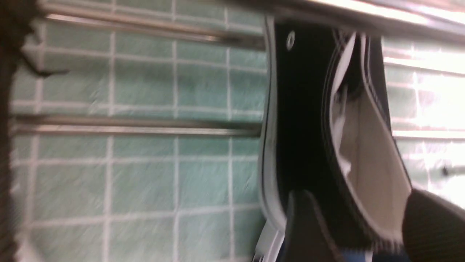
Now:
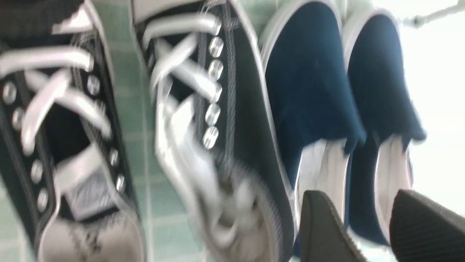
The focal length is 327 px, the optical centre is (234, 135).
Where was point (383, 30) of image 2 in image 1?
hidden
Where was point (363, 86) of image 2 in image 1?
out of view
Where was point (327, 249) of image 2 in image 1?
on the gripper
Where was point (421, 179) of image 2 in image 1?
out of view
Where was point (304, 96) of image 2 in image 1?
out of view
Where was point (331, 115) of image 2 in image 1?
out of view
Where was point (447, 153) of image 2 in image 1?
out of view
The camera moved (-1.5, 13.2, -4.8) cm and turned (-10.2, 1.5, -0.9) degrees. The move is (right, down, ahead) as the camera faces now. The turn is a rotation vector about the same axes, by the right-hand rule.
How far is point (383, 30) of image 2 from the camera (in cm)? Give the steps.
Match in image 1: hidden, so can't triangulate
Estimated depth ≈ 33.6 cm
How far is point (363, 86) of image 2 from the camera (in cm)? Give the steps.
Match in image 1: out of view, so can't triangulate
Estimated depth ≈ 32.5 cm
